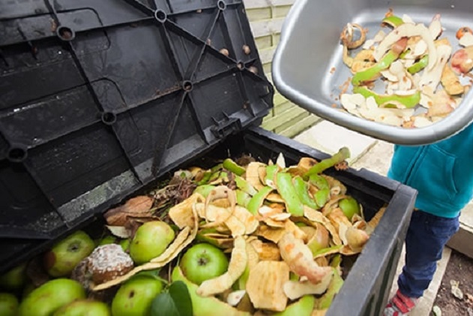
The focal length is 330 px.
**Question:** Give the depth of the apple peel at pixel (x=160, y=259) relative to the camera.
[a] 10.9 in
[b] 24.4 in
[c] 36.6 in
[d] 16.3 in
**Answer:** d

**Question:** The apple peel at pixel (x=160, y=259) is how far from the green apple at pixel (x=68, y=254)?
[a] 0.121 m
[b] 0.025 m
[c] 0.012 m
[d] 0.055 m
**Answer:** a

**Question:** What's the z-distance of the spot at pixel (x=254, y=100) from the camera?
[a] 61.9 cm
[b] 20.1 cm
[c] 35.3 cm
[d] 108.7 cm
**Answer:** a

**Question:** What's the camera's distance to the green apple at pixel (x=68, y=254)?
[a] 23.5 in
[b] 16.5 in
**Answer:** b

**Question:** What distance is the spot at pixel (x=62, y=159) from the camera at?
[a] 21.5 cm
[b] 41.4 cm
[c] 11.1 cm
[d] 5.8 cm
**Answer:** b

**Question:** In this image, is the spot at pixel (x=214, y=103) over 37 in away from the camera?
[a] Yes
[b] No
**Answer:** b

